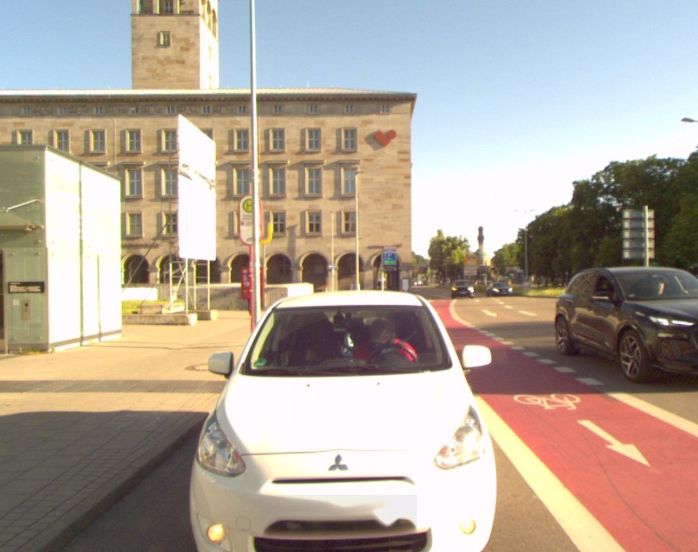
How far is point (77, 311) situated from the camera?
13.1m

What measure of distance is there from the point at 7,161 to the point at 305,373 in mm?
10096

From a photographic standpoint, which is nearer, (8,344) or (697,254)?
(8,344)

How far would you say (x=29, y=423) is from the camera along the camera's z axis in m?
6.65

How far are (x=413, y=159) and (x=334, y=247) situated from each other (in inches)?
463

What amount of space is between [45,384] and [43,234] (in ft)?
13.0

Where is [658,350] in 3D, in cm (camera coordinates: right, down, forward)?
(424, 101, 734)

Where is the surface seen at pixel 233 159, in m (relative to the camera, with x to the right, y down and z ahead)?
(-11.18, -11.49, 56.79)

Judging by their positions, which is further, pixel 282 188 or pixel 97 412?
pixel 282 188

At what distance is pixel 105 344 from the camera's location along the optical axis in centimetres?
1421

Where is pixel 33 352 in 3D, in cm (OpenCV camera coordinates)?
(-635, 155, 1180)

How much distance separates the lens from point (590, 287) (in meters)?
9.85

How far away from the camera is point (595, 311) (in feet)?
29.6

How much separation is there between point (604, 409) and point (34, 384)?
831cm

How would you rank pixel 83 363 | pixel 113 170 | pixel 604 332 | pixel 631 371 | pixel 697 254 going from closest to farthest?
pixel 631 371 < pixel 604 332 < pixel 83 363 < pixel 697 254 < pixel 113 170

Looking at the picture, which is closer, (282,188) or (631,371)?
(631,371)

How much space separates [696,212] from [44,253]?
5758cm

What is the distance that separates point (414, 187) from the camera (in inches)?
2202

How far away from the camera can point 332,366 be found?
15.0 ft

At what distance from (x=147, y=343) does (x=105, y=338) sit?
97cm

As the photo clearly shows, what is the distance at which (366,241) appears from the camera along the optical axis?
184ft

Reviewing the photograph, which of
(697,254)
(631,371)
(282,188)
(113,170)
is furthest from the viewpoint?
(282,188)

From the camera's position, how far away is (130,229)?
57.3 metres
